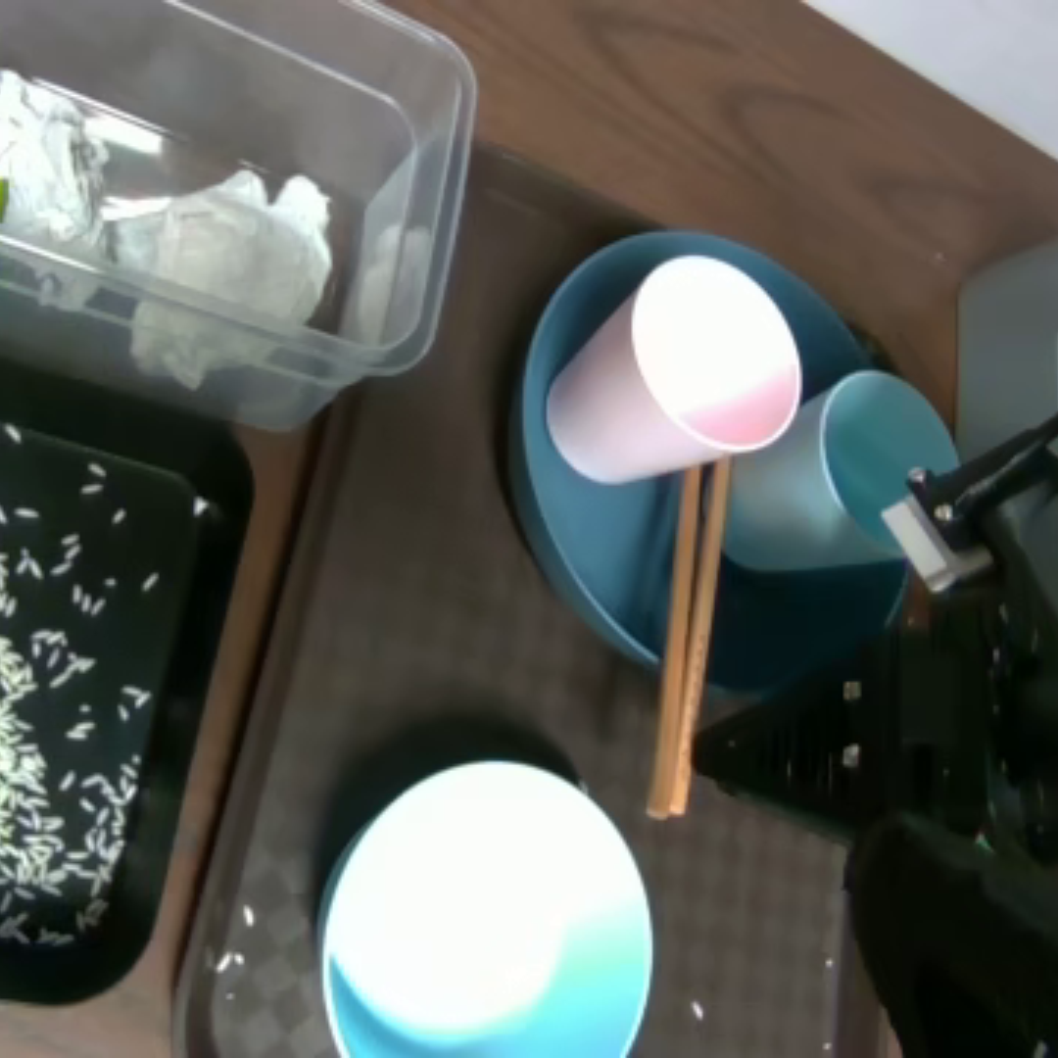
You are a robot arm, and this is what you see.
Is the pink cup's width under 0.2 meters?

Yes.

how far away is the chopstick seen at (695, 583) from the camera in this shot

0.376 meters.

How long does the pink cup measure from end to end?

0.098 meters.

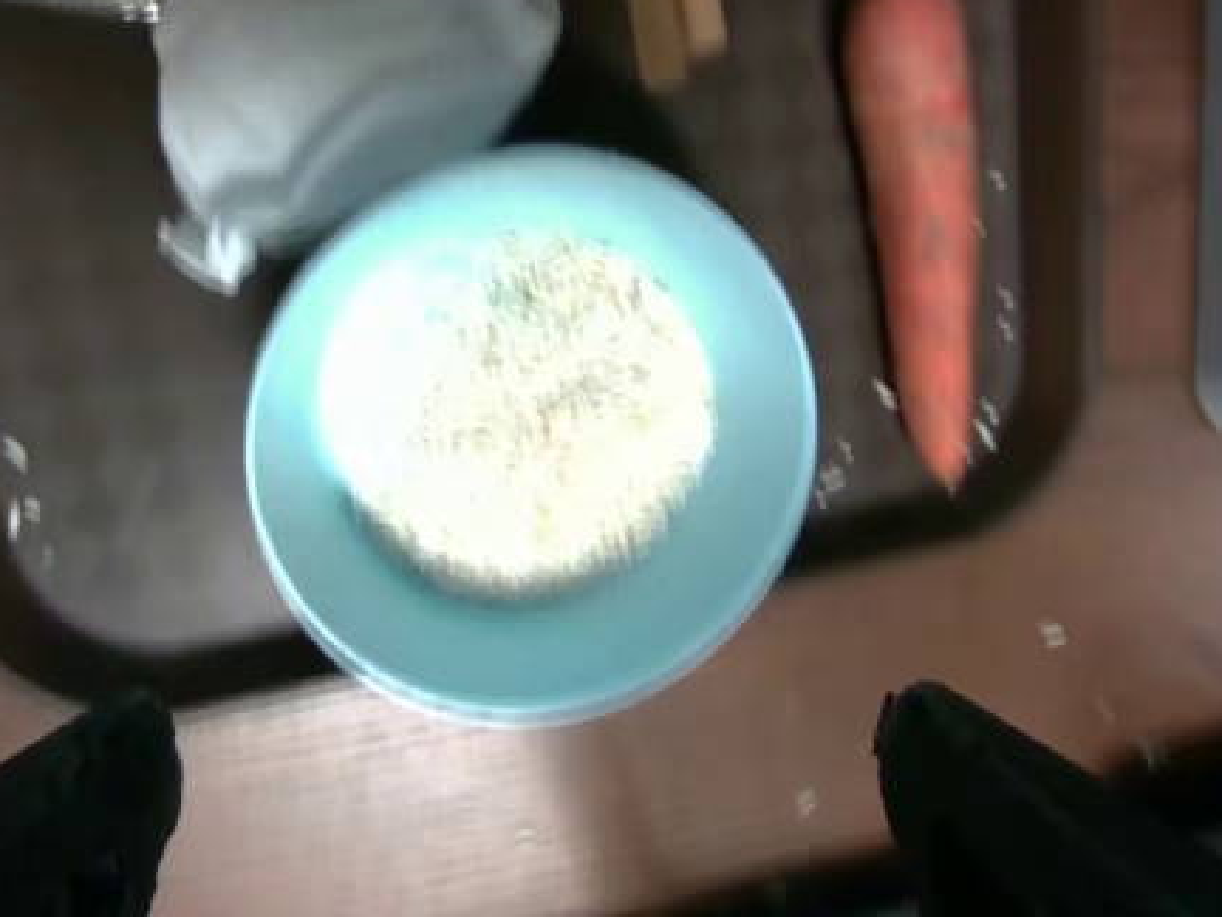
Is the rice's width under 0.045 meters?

No.

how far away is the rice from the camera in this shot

0.221 meters.

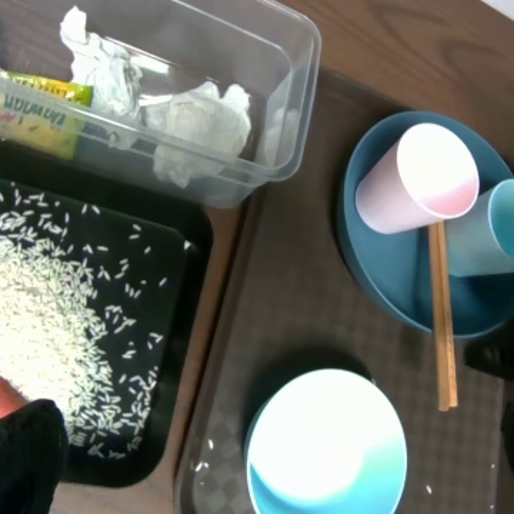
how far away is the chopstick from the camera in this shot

0.329 meters.

